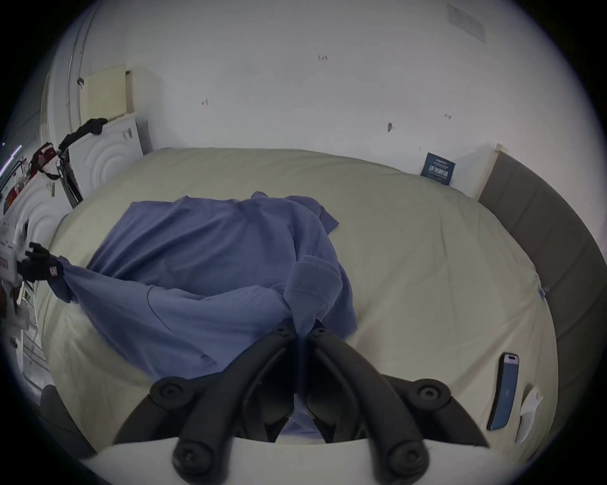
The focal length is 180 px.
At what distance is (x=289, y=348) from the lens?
7.9cm

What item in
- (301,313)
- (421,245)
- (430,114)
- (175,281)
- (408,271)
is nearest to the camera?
(301,313)

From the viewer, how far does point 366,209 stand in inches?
16.06

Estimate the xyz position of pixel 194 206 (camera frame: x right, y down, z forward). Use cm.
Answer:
(-24.6, -8.3, 35.5)

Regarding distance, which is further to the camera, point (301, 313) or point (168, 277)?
point (168, 277)

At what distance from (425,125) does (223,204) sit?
893 millimetres

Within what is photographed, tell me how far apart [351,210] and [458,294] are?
0.29 meters

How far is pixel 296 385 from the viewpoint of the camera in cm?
7.9

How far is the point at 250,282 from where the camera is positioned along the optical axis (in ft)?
0.79

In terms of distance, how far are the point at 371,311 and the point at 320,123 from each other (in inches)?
31.88

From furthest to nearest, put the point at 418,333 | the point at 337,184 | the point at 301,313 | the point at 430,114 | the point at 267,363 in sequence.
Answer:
the point at 430,114
the point at 337,184
the point at 418,333
the point at 301,313
the point at 267,363

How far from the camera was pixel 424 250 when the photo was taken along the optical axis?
31.6cm

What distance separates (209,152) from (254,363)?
0.93 metres

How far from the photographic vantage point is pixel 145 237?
0.28 metres

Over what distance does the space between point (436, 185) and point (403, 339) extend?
2.396 ft

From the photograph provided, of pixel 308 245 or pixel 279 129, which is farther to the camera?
pixel 279 129

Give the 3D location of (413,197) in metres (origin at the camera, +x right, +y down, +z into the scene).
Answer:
(0.344, -0.142, 0.488)

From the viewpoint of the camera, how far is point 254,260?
0.876 feet

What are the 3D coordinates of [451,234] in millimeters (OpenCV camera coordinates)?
(385, -22, 363)

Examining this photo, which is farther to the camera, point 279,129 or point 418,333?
point 279,129

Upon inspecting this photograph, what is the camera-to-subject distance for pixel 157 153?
79.2 cm

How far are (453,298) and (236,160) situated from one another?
770 millimetres

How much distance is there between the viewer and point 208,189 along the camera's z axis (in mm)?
440
